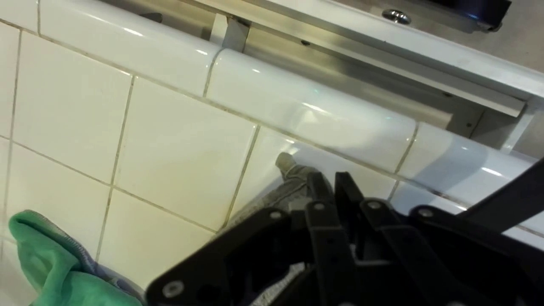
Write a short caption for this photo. Robot gripper over a tiled surface
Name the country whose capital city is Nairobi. Kenya
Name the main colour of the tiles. White
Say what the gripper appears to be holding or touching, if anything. A greyish object with a pale tip
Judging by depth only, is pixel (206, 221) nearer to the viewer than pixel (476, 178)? no
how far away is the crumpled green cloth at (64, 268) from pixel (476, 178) 14.1 inches
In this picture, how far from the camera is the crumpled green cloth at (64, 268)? 11.4 inches
